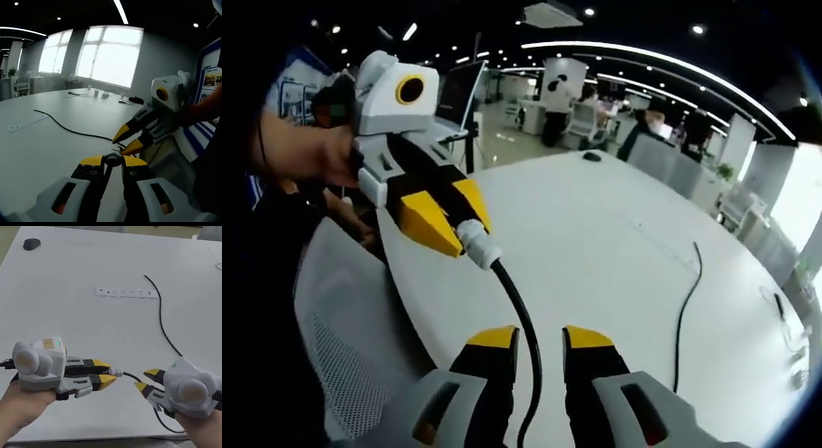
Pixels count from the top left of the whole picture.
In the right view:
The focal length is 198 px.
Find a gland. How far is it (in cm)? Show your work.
Position in the image: (477, 241)
Edges: (466, 252), (490, 234)
Span in the image = sqrt((490 - 466)**2 + (252 - 234)**2) = 30 px
True span ~ 1.7 cm
Depth = focal length * true span / span in the image = 198 * 1.7 / 30 = 11.2 cm
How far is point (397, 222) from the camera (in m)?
0.107
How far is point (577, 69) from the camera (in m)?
3.866
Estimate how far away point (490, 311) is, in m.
0.292
